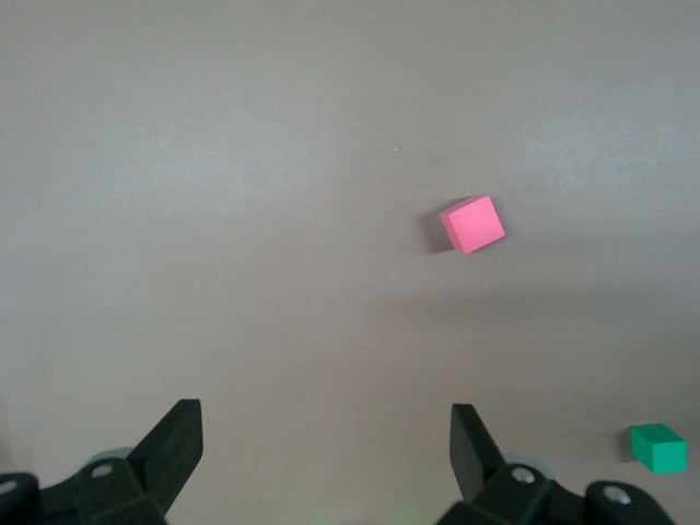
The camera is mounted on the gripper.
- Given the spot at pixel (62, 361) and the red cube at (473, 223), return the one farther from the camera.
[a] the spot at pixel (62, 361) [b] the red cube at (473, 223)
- [a] the spot at pixel (62, 361)
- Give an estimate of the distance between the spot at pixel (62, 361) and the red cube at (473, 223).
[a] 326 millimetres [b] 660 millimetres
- [b] 660 millimetres
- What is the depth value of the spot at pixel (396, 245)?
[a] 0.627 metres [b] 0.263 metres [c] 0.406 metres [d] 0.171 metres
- [a] 0.627 metres
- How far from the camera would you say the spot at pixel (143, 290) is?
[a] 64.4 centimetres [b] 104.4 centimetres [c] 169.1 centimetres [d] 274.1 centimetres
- [a] 64.4 centimetres
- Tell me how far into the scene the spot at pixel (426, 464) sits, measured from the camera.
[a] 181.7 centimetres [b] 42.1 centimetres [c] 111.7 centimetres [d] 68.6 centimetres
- [d] 68.6 centimetres
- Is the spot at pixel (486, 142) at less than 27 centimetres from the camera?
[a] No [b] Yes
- [a] No
